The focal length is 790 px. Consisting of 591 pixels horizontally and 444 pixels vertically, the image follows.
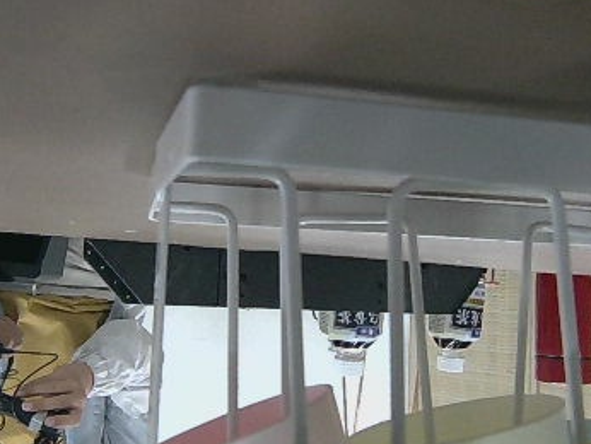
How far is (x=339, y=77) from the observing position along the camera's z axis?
146 mm

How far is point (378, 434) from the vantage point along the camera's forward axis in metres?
0.279

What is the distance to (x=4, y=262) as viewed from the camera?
1.916 feet

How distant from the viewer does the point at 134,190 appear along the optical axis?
304mm

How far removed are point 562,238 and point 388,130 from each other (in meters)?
0.064

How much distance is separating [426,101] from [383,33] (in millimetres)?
41

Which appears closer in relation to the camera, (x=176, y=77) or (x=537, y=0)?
(x=537, y=0)

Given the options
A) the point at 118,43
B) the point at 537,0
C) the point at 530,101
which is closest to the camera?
the point at 537,0

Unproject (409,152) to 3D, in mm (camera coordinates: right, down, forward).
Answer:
(22, -14, 157)

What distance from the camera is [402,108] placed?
157 mm

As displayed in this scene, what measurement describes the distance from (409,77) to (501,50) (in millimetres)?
21

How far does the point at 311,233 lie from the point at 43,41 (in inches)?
12.94

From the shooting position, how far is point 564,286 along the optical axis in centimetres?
19.2

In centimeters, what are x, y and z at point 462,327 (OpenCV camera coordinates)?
(18.9, 11.9, 89.7)

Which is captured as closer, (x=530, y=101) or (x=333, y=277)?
(x=530, y=101)

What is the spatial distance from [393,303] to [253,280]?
482 millimetres

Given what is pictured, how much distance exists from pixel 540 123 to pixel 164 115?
0.268 ft

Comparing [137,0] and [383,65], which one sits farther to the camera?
[383,65]

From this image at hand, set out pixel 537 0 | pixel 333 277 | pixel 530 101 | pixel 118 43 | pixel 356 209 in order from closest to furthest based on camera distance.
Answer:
pixel 537 0 < pixel 118 43 < pixel 530 101 < pixel 356 209 < pixel 333 277

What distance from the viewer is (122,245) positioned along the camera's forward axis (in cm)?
59.2

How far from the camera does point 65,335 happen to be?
60.42 inches

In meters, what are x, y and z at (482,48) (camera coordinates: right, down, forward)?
(0.030, -0.027, 0.126)

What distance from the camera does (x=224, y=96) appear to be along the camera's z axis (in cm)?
14.9
